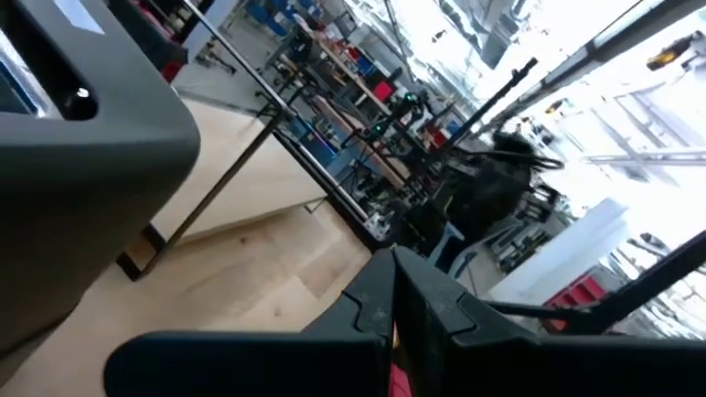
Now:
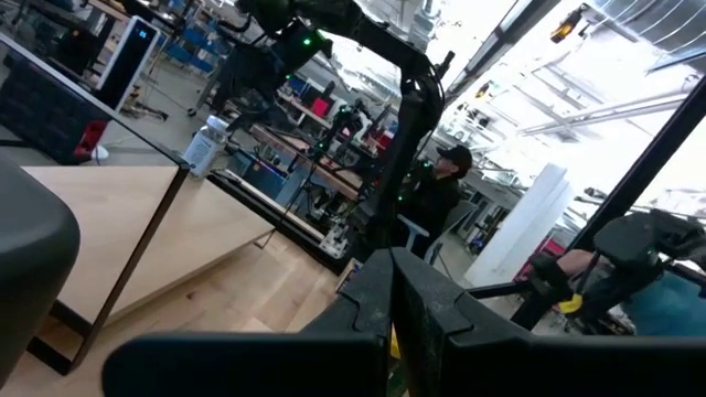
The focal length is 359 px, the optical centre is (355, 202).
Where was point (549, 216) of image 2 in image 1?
[594, 252]
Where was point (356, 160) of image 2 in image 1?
[408, 151]
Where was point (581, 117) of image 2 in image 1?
[659, 156]
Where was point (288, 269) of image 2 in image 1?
[331, 239]
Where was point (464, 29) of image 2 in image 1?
[551, 38]
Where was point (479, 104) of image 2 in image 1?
[546, 120]
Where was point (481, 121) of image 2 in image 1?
[544, 139]
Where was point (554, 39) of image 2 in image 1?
[651, 65]
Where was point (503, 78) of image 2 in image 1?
[581, 98]
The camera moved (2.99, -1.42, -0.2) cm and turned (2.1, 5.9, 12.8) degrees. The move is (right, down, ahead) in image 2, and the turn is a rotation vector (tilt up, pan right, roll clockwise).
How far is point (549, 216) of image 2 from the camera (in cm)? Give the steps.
Match in image 1: (594, 252)
Lens distortion: small
Without the rotation = (594, 252) rotated by (-2.1, -5.9, -12.8) degrees = (551, 215)
Shift in x = 551 - 549 = 2 px, too small to triangulate
Depth ~ 331.0 cm
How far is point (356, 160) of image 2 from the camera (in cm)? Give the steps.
Match in image 1: (408, 151)
Lens distortion: small
Without the rotation = (408, 151) rotated by (-2.1, -5.9, -12.8) degrees = (360, 158)
Shift in x = 360 - 356 = 4 px, too small to triangulate
Depth ~ 294.0 cm
